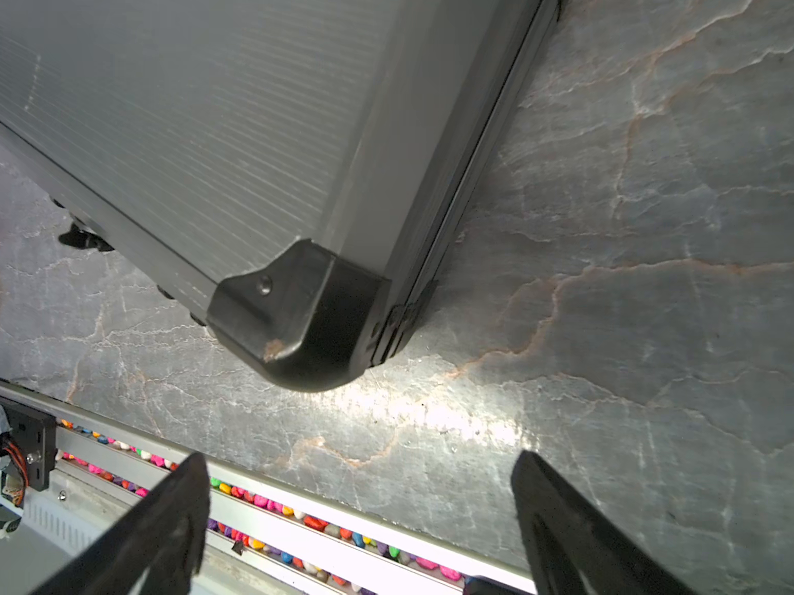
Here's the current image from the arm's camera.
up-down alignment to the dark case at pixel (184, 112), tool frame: 8cm up
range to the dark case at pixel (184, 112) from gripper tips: 13cm
